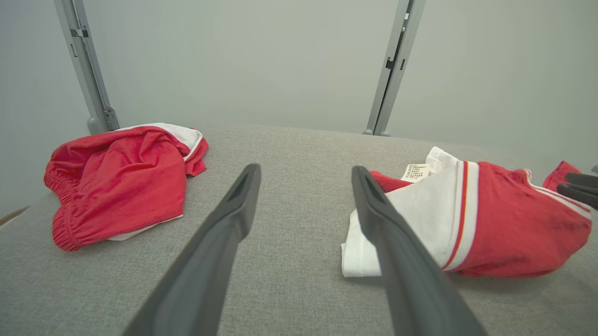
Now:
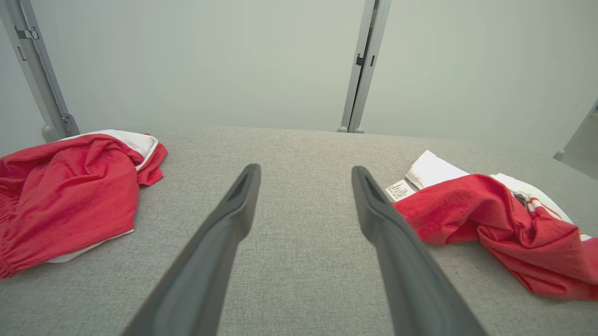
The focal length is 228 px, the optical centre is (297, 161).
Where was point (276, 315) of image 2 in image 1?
[316, 303]
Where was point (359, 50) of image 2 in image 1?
[390, 54]
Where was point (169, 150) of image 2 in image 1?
[210, 144]
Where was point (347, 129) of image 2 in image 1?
[373, 132]
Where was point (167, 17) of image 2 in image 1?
[205, 20]
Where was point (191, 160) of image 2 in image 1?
[230, 154]
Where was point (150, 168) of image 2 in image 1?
[195, 160]
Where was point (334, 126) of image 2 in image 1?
[360, 129]
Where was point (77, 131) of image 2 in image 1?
[117, 124]
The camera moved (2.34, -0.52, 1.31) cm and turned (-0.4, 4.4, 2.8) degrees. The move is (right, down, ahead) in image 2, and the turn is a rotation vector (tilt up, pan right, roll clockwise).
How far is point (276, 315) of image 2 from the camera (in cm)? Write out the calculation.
Same point in image 1: (316, 303)
Lens distortion: small
Without the rotation = (316, 303) rotated by (0.4, -4.4, -2.8) degrees = (305, 299)
Parallax in x = 305 − 276 = 29 px
Pixels from centre = 305 − 297 = 8 px
Depth = (focal length × move right − pixels from centre × move ahead) / parallax = (228 × 2.34 − 8 × 1.31) / 29 = (533.52 − 10.48) / 29 = 523.04 / 29 = 18.0 cm
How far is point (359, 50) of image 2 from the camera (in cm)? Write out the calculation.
Same point in image 1: (390, 54)
Lens distortion: small
Without the rotation = (390, 54) rotated by (0.4, -4.4, -2.8) degrees = (365, 51)
Parallax in x = 365 − 359 = 6 px, too small to triangulate
Estimated depth ≈ 74.3 cm
